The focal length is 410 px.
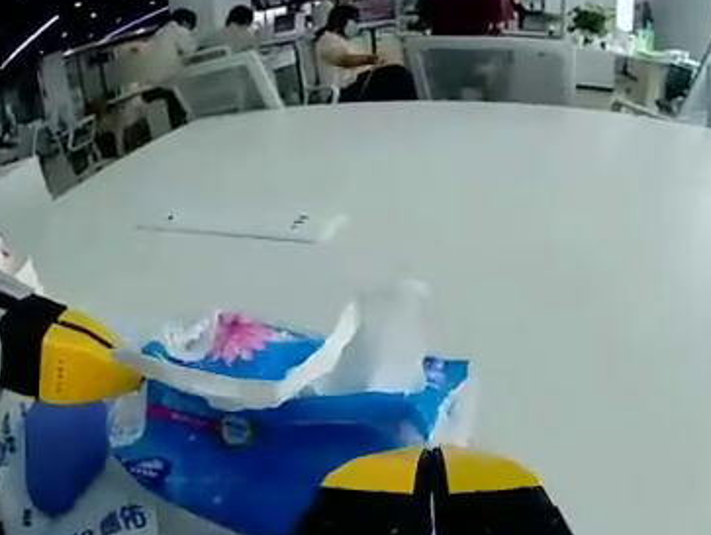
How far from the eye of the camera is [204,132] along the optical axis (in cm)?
93.0

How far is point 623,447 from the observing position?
0.554ft

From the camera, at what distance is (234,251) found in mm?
402

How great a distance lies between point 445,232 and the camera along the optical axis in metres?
0.38

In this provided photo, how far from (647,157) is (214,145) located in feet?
2.59

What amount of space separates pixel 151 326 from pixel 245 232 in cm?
15.3

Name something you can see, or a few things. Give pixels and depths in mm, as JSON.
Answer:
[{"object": "table", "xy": [643, 294], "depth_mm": 259}]

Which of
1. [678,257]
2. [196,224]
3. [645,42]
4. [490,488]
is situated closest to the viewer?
[490,488]

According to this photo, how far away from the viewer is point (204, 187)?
584mm

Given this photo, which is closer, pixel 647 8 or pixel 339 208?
pixel 339 208

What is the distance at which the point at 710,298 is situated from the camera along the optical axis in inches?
9.38

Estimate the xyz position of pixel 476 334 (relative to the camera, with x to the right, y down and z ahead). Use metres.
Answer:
(0.079, 0.044, 0.261)

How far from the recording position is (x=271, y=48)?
3278 mm

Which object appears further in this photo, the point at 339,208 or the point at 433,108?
the point at 433,108

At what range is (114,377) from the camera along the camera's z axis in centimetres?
15.4

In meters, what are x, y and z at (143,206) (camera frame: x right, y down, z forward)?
(-0.325, -0.089, 0.566)

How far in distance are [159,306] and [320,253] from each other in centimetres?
15.7

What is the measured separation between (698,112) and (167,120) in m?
3.93
